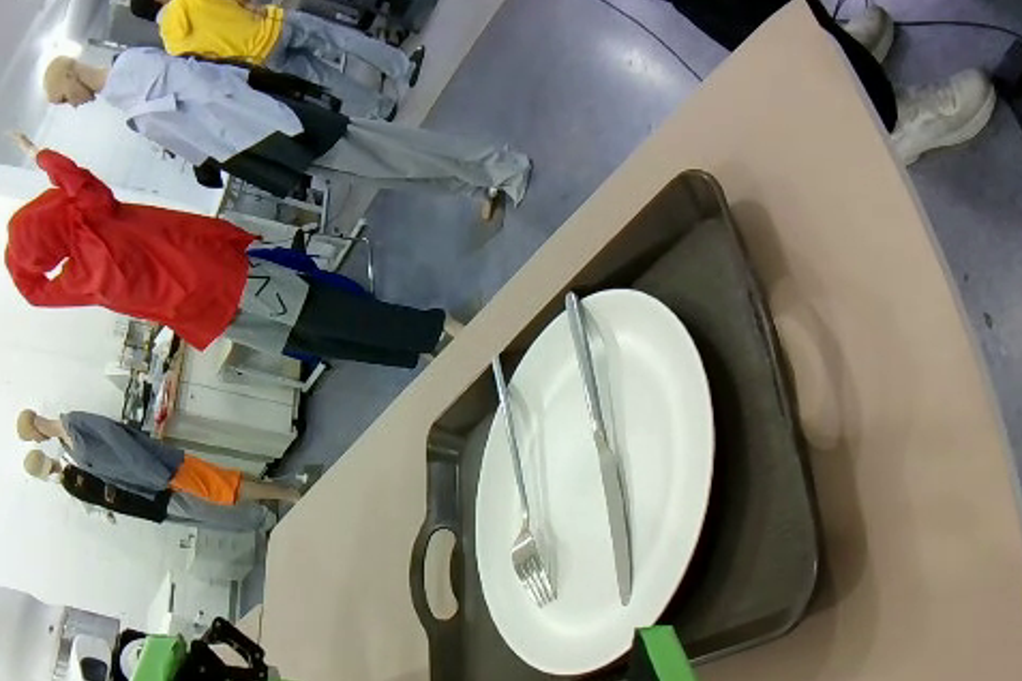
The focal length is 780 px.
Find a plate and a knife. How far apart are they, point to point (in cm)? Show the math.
Plate: at (650, 373), depth ~ 47.0 cm
Knife: at (618, 506), depth ~ 47.3 cm
Gap in the image plane ~ 8.5 cm
Depth gap = 47.3 - 47.0 = 0.3 cm
Straight-line distance = sqrt(gap in the image plane**2 + depth gap**2) = sqrt(8.5**2 + 0.3**2) = 8.5 cm
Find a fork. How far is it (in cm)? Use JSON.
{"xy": [525, 560], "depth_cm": 54.4}
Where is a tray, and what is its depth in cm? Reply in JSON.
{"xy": [746, 592], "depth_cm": 38.0}
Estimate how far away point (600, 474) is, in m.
0.501
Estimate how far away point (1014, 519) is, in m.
0.253
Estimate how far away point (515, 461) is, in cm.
58.0
